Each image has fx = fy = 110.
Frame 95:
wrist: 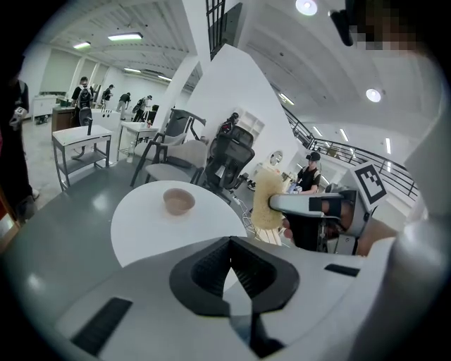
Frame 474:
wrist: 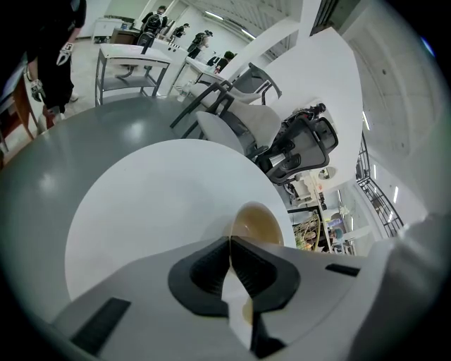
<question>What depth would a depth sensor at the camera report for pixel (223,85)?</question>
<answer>I'd estimate 95.2 cm.</answer>
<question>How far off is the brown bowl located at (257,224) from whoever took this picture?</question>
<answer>16.4 cm.</answer>
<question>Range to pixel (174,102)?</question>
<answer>Somewhere near 112.0 cm.</answer>
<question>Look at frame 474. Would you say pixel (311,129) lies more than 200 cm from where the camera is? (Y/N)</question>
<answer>N</answer>
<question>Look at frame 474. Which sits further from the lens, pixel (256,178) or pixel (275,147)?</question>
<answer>Probably pixel (275,147).</answer>
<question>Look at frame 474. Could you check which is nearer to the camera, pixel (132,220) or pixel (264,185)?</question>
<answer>Pixel (132,220) is closer to the camera.</answer>
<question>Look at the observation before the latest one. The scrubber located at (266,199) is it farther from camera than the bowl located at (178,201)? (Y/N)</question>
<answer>N</answer>
